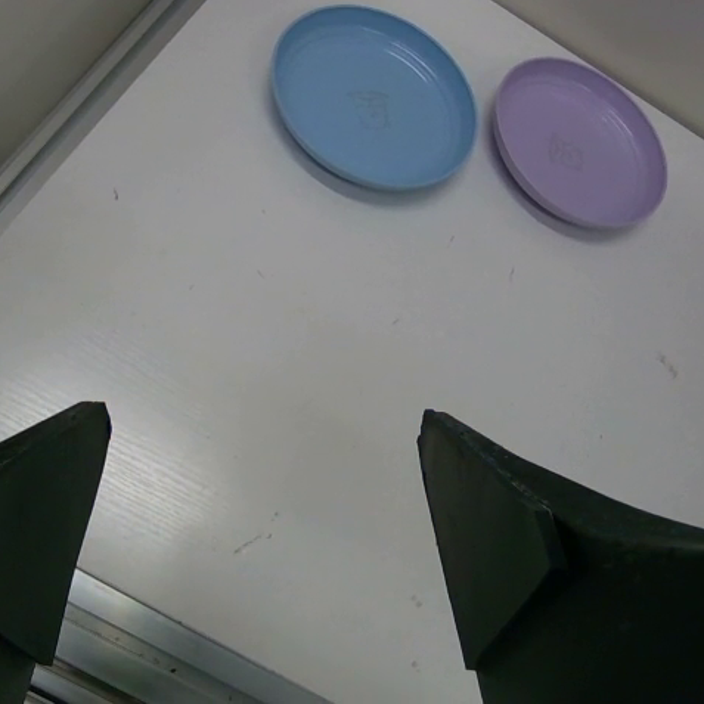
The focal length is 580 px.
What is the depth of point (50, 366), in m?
0.393
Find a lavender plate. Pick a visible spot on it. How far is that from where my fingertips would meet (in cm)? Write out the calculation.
Where the fingertips would meet: pixel (259, 420), depth ≈ 14.9 cm
Lavender plate: pixel (580, 146), depth ≈ 59.0 cm
Ahead = object depth - fingertip depth = 59.0 - 14.9 = 44.1 cm
Right of the fingertips ≈ 31.2 cm
Down from the fingertips ≈ -23.1 cm
Distance = sqrt(ahead^2 + right^2 + down^2) = sqrt(44.1^2 + 31.2^2 + (-23.1)^2) = 58.8 cm
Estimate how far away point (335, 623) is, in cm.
38.8
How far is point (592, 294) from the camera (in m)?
0.536
